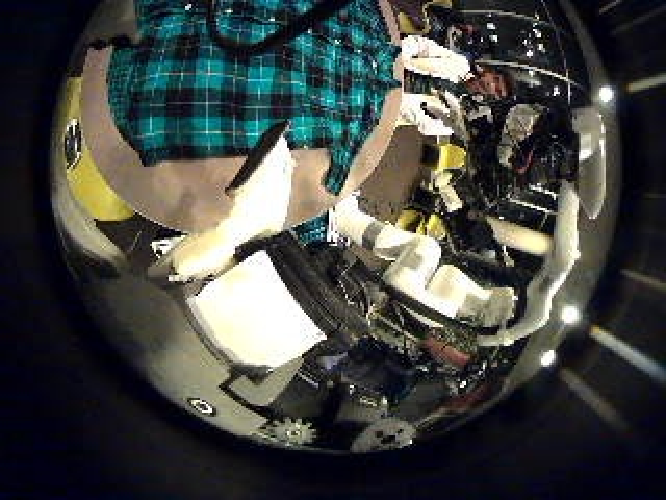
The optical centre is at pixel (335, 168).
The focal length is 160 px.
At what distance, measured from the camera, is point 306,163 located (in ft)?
1.06

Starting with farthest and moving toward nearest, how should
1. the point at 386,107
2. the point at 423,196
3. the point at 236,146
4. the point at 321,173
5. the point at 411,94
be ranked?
1. the point at 423,196
2. the point at 411,94
3. the point at 386,107
4. the point at 321,173
5. the point at 236,146

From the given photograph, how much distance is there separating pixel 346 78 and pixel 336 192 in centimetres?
27.0

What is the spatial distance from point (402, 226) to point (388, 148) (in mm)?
1493

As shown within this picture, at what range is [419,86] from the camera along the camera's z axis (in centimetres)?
79.8

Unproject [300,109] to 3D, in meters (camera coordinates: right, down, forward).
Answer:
(-0.064, -0.108, 0.274)

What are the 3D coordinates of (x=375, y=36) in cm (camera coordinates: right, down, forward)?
(11.6, -38.1, 36.0)

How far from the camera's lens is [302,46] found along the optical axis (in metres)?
0.24

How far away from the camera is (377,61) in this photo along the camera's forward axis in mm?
381

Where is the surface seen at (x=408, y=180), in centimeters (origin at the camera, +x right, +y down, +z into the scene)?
(127.4, 20.2, 257.9)

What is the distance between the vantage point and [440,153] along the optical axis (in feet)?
8.02

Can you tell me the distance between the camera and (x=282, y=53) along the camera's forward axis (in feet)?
0.73

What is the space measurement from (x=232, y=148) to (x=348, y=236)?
390 millimetres

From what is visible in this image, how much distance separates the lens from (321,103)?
30.5 centimetres

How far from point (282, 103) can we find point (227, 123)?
0.318 feet

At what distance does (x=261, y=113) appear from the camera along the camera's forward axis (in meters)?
0.23

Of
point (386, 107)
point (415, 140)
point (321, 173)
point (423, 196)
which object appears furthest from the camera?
point (423, 196)

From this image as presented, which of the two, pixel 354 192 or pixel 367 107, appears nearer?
pixel 367 107

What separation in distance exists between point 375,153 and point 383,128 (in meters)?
0.09

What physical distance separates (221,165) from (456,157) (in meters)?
3.34

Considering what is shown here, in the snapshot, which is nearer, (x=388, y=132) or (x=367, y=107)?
(x=367, y=107)

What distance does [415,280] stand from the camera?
0.837 ft
